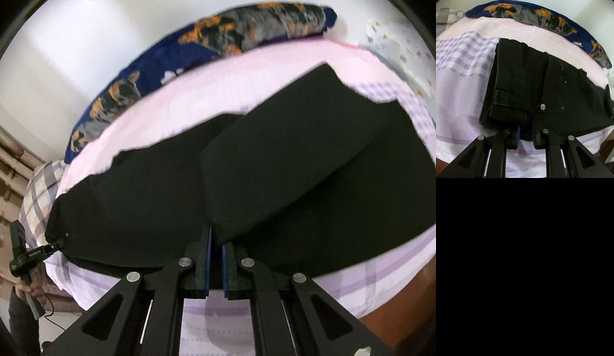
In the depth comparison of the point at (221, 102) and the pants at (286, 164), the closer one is the pants at (286, 164).
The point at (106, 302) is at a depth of 4.6 cm.
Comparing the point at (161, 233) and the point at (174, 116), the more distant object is the point at (174, 116).
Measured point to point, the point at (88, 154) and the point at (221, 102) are 48.7 cm apart.
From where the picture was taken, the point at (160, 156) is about 22.5 cm away.
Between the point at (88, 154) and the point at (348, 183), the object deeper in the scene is the point at (88, 154).
